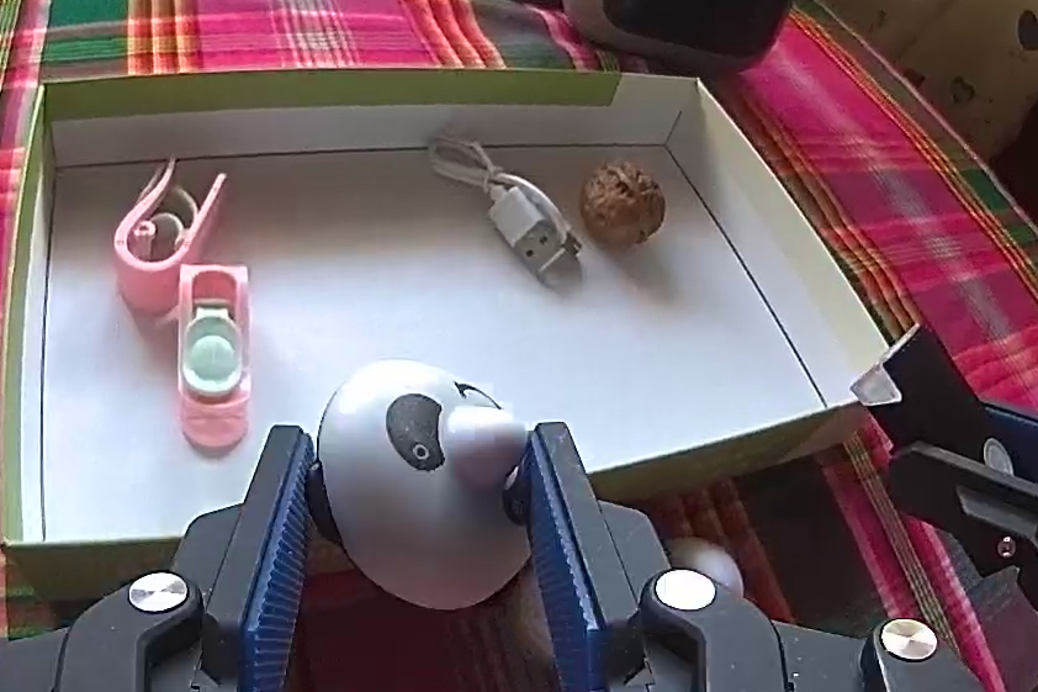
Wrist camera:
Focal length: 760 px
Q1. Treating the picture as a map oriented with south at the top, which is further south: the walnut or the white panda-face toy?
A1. the walnut

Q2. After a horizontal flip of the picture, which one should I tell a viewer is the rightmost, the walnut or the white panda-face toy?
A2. the white panda-face toy

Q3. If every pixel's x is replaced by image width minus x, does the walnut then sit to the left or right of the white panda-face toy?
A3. left

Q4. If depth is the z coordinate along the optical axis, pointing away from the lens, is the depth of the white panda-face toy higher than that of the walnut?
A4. no

